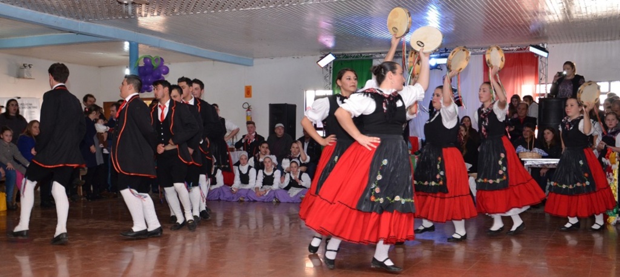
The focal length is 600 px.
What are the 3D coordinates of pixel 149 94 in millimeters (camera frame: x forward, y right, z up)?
(16672, -4423, 1212)

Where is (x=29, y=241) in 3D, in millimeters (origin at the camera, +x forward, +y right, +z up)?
(5555, -2582, -950)

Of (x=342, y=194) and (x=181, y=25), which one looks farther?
(x=181, y=25)

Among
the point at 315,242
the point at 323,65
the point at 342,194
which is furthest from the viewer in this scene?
the point at 323,65

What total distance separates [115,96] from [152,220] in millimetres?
12530

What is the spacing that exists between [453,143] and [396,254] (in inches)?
50.9

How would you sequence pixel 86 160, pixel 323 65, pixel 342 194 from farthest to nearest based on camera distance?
pixel 323 65 > pixel 86 160 > pixel 342 194

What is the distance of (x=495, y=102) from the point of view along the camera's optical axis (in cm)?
580

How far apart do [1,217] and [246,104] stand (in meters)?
8.77

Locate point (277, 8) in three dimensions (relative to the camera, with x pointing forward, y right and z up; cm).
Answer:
(934, -50, 201)

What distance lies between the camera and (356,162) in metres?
4.22

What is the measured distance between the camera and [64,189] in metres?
5.43

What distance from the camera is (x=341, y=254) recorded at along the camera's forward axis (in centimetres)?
499

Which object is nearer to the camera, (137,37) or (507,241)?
(507,241)

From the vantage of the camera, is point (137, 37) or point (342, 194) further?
point (137, 37)

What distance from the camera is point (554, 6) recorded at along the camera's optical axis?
9.10 meters

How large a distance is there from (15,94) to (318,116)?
12.4 m

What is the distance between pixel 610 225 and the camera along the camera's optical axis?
6.80m

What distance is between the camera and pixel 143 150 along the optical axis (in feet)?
18.1

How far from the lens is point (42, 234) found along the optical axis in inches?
235

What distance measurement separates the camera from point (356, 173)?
418 cm

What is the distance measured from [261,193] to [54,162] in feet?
14.4

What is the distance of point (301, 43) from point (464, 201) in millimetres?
8038
